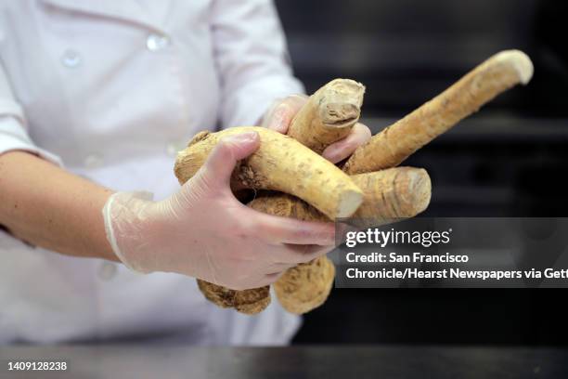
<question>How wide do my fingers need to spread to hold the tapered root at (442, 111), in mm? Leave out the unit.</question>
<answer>24</answer>
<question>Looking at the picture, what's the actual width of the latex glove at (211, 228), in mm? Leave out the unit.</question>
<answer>114</answer>
